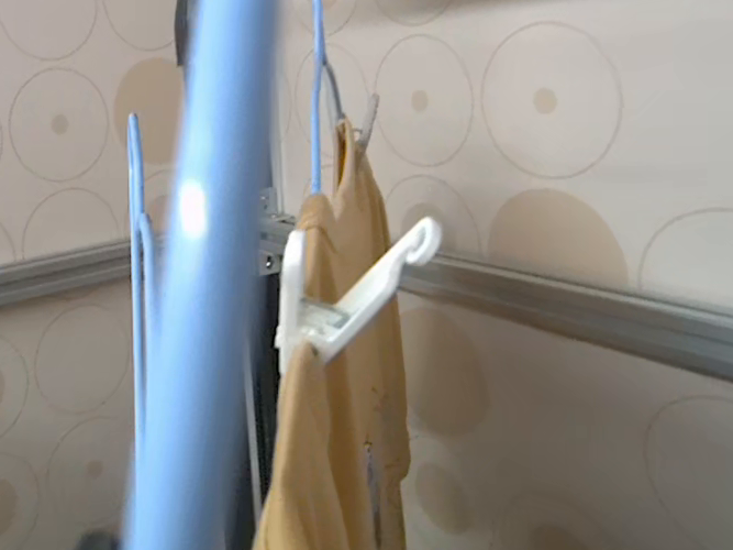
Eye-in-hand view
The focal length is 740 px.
From this vantage point, how far off is the spot at (455, 496) in centimetres? Digits only. 73.8
How far back is the spot at (78, 403) relative to the spot at (677, 172), as seen by the camera in centimetres? Digits only. 19.1
Say the depth of the spot at (720, 497). (in centimetres) Digits only. 57.6
I'm trying to tell which is farther from the camera, the spot at (11, 272) or the spot at (676, 125). spot at (11, 272)
In this picture, how far from the camera is the spot at (100, 140) in centimetres? Digits only. 68.7
